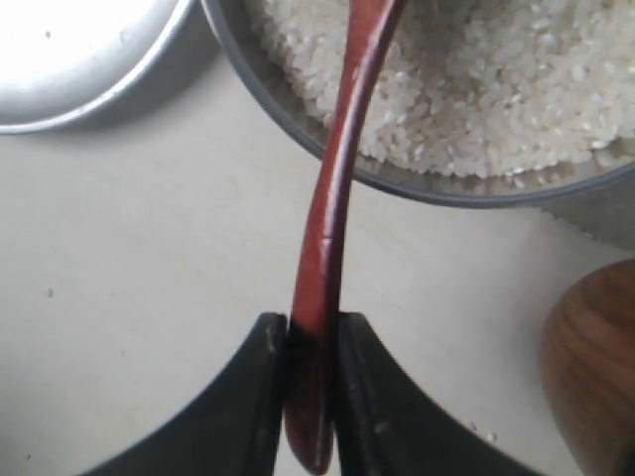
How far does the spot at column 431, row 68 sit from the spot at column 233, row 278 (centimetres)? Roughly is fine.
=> Roughly 13 centimetres in a straight line.
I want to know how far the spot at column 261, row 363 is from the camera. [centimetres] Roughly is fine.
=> Around 9 centimetres.
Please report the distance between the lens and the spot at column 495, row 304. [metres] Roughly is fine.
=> The camera is 0.20 metres from the spot at column 495, row 304.
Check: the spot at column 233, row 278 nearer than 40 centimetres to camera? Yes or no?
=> yes
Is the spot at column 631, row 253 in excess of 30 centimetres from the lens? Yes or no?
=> no
